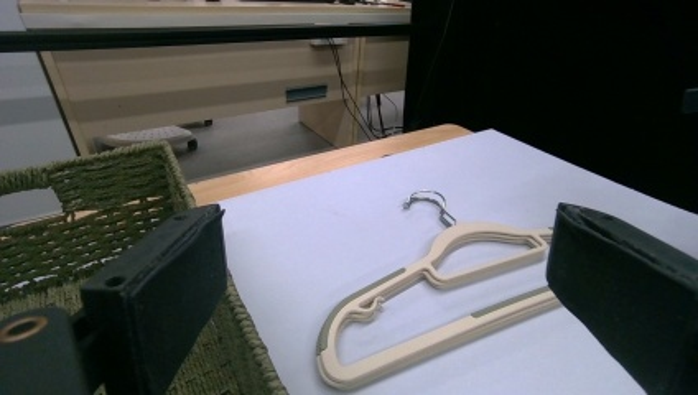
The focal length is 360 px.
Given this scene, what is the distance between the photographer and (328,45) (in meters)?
1.57

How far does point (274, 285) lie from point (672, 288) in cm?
32.1

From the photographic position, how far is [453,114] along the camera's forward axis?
156.1 centimetres

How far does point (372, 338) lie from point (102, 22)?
1286 millimetres

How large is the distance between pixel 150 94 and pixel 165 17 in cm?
27.6

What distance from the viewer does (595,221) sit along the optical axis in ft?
0.26

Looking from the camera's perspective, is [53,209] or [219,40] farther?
[53,209]

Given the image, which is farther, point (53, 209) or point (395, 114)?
point (395, 114)

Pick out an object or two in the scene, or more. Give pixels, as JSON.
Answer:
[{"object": "hangers", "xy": [437, 280]}]

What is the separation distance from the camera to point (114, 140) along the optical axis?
1.70 meters

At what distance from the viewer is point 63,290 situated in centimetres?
31.8

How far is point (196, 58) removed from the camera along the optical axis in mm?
1315

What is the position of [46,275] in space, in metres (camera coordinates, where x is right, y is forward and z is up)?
(-0.273, 0.320, -0.070)

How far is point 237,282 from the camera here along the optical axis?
0.35 metres

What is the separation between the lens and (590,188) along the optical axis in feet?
1.81

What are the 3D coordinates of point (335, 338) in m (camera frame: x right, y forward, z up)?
(-0.012, 0.296, -0.117)

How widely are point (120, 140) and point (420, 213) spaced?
1.72 m

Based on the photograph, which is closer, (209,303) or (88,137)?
(209,303)
